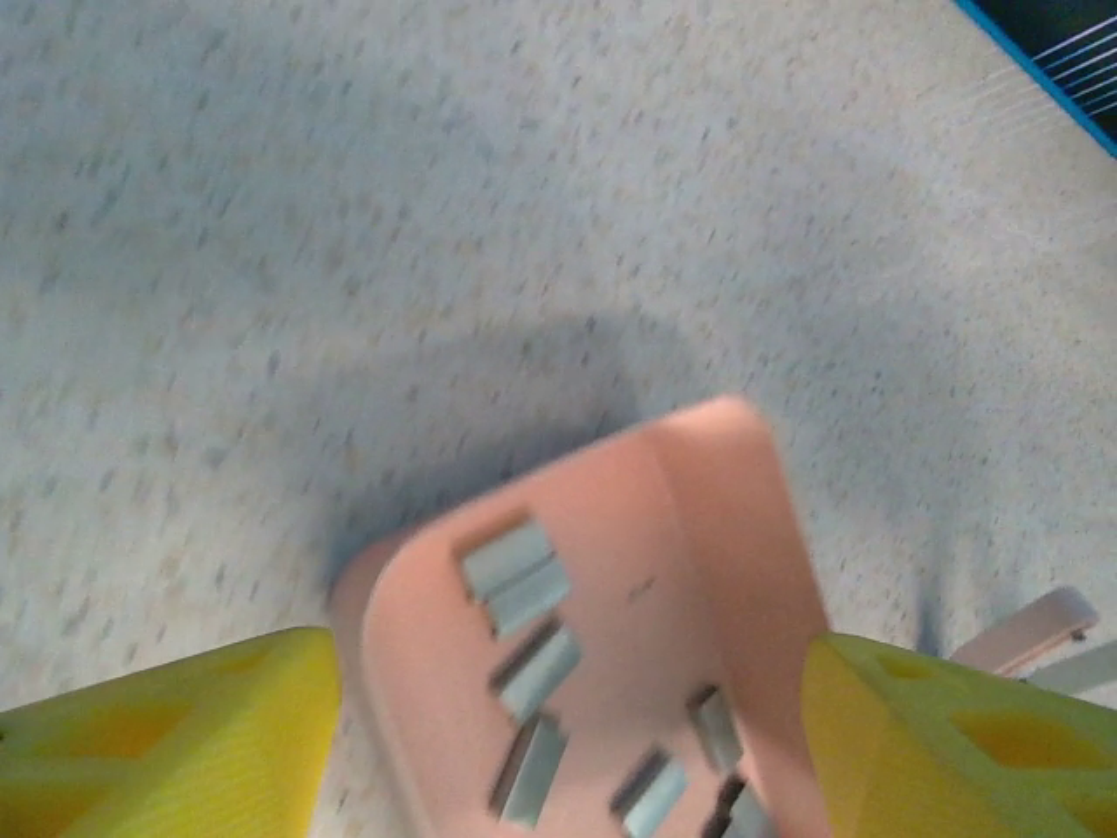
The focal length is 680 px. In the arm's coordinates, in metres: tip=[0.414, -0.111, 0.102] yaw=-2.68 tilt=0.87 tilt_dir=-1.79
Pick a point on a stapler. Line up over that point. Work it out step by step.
Stapler: at (1042, 622)
Spot straight below the gripper: (356, 610)
Offset right in the picture: about 0.265 m
Offset up in the picture: about -0.016 m
Picture right, in the arm's axes = (cos(yaw), sin(yaw)) = (cos(-2.68), sin(-2.68)) = (-0.895, -0.445)
Picture up, in the arm's axes = (-sin(yaw), cos(yaw)) = (0.445, -0.895)
Move = offset right * picture right + offset up * picture up = 0.265 * (-0.895, -0.445) + (-0.016) * (0.445, -0.895) = (-0.244, -0.104) m
Goal = tip + move = (0.414, -0.111) + (-0.244, -0.104) = (0.170, -0.215) m
Distance to move = sqrt((-0.244)^2 + (-0.104)^2) = 0.265 m
Already lined up (within 0.02 m)? 0.265 >= 0.02, so no
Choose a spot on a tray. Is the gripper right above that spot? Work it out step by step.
Tray: at (698, 526)
Spot straight below the gripper: (356, 610)
Offset right in the picture: about 0.117 m
Offset up in the picture: about 0.021 m
Picture right, in the arm's axes = (cos(yaw), sin(yaw)) = (cos(-2.68), sin(-2.68)) = (-0.895, -0.445)
Picture up, in the arm's axes = (-sin(yaw), cos(yaw)) = (0.445, -0.895)
Move = offset right * picture right + offset up * picture up = 0.117 * (-0.895, -0.445) + 0.021 * (0.445, -0.895) = (-0.095, -0.071) m
Goal = tip + move = (0.414, -0.111) + (-0.095, -0.071) = (0.319, -0.182) m
Distance to move = sqrt((-0.095)^2 + (-0.071)^2) = 0.119 m
Lined up (within 0.02 m)? 0.119 >= 0.02, so no
